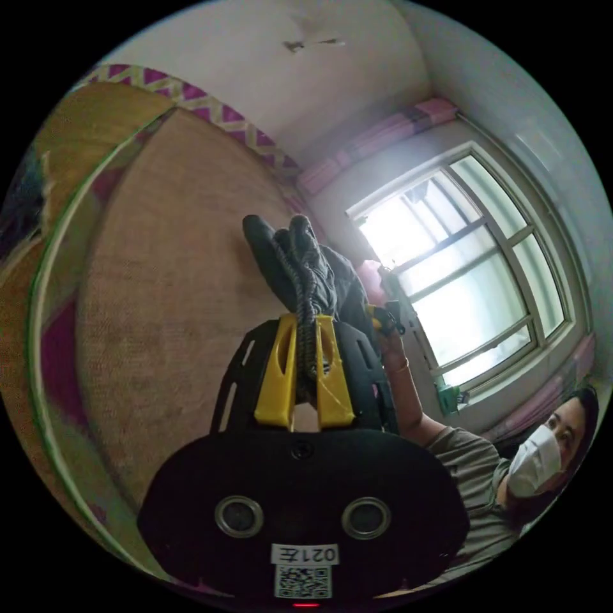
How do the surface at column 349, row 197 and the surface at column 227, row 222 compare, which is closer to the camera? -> the surface at column 227, row 222
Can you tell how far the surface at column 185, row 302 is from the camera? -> 10.8 inches
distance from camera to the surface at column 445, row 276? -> 50.9 inches
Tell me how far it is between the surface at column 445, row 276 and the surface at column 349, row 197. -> 43.8 inches
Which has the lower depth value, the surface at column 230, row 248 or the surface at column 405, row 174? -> the surface at column 230, row 248
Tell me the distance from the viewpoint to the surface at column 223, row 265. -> 15.6 inches
